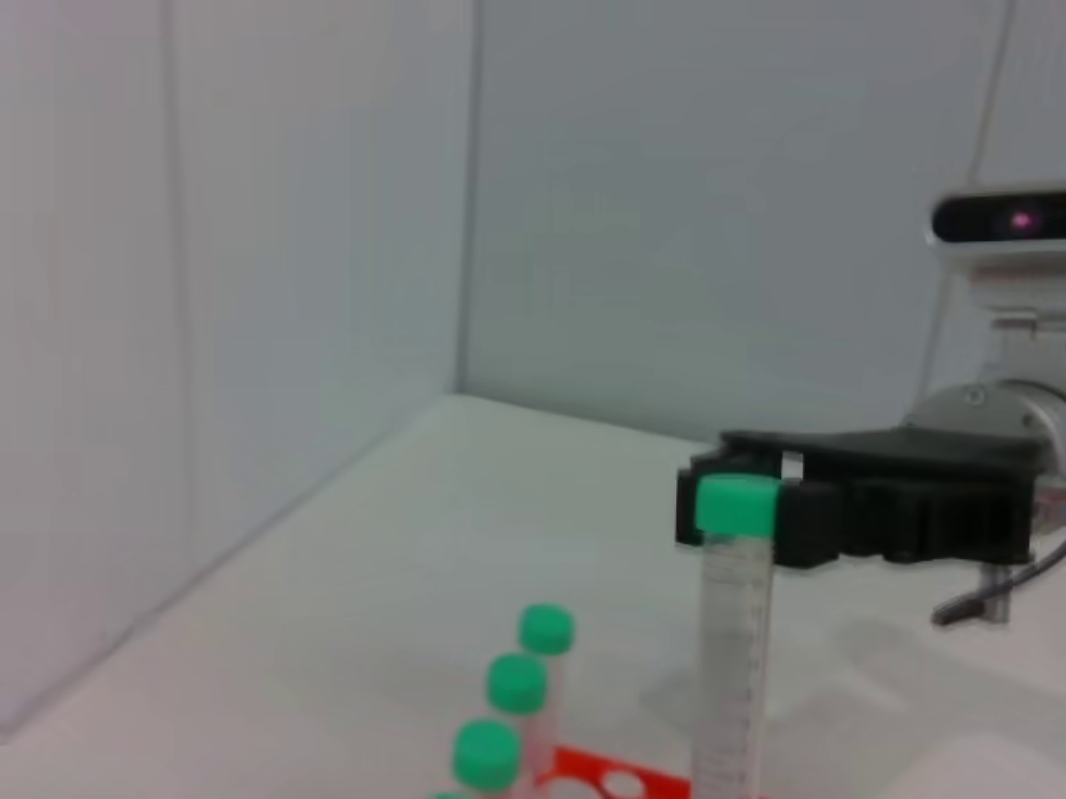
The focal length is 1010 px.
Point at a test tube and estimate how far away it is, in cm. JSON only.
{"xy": [487, 756], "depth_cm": 31.4}
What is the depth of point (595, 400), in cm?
88.3
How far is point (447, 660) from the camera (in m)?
0.55
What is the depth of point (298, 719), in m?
0.50
